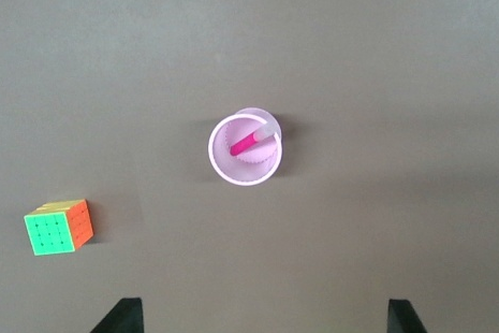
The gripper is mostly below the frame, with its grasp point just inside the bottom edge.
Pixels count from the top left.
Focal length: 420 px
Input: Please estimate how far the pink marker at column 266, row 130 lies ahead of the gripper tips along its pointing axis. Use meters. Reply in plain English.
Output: The approach depth from the fingertips to the pink marker at column 266, row 130 is about 0.341 meters.
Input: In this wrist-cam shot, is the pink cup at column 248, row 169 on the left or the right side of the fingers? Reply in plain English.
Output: To reach the pink cup at column 248, row 169, the hand has to go left.
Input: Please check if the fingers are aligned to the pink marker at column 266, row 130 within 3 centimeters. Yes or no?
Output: No.
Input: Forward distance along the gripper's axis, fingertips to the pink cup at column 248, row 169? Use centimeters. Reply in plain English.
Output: In the gripper's forward direction, the gap from the tips to the pink cup at column 248, row 169 measures 41.7 centimeters.
